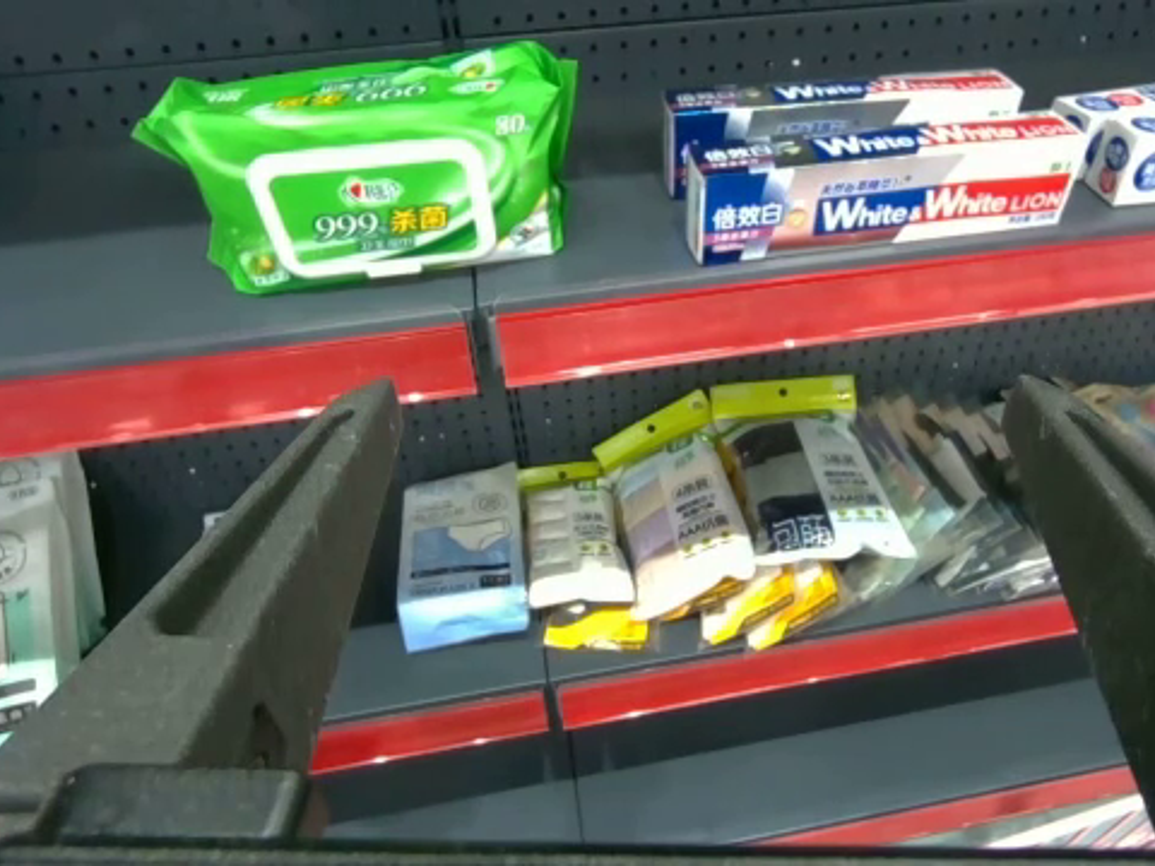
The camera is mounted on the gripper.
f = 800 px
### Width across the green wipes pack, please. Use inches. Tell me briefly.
roughly 4.2 inches

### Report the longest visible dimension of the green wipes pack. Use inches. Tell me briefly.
7.1 inches end to end.

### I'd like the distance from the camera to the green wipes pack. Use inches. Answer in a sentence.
That's 15.1 inches.

